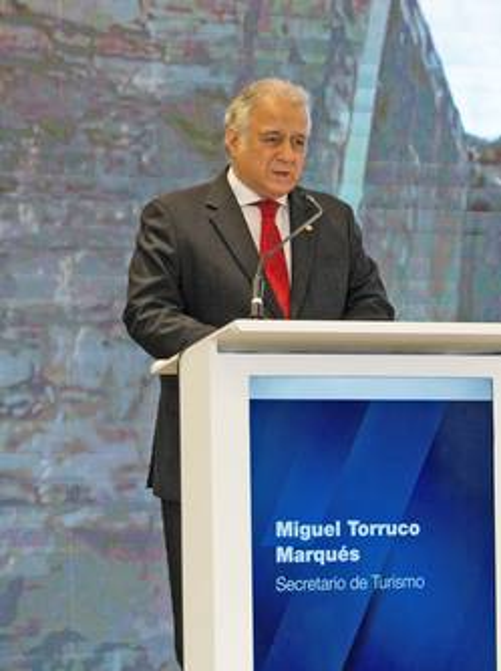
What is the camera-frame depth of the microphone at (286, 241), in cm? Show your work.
Edge pixels: (316, 199), (250, 313)
Physical size parallel to the image plane ≈ 19.2 cm
Size in the image = √((316 − 250)² + (313 − 199)²) = 132 px
Focal length ≈ 3490 px
Distance = focal length × physical size ÷ size in the image = 3490 × 19.2 ÷ 132 = 507.6 cm
